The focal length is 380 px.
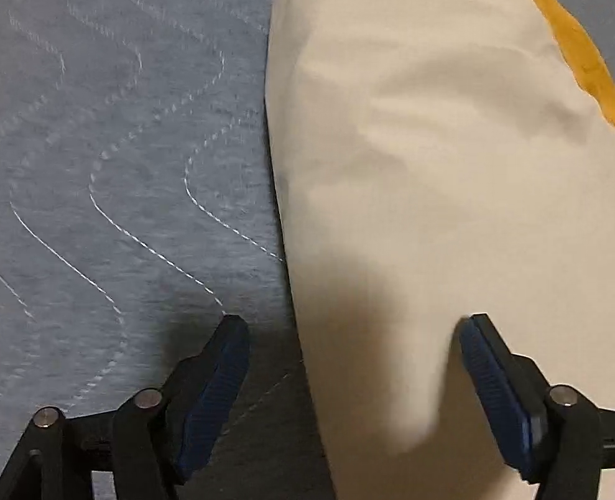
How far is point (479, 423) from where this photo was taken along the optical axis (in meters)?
0.115

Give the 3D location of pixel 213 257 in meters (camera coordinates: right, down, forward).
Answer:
(-0.044, 0.004, 0.178)

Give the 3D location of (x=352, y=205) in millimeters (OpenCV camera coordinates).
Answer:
(16, -15, 132)

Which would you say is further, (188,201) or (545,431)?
(188,201)

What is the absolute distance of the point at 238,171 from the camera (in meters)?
0.191

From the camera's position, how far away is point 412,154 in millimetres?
130

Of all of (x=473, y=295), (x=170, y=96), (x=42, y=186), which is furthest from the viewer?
(x=170, y=96)

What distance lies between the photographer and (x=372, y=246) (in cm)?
12.9

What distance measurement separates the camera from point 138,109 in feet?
0.598

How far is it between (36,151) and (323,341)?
17.2 centimetres

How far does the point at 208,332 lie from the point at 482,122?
15.1cm

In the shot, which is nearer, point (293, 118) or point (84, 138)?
point (293, 118)

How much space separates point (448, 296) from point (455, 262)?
1.2 centimetres

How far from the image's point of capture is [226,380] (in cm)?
9.8

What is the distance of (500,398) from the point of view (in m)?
0.082

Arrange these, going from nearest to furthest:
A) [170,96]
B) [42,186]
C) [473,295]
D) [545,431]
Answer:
[545,431] → [473,295] → [42,186] → [170,96]

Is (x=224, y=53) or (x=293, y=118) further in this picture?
(x=224, y=53)

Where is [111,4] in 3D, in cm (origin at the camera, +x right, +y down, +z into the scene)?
(-13.2, -15.0, 18.5)

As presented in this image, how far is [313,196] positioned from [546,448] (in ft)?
0.361

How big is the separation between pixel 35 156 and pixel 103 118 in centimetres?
4.4

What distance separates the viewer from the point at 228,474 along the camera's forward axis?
0.515ft

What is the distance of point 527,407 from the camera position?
0.070 m
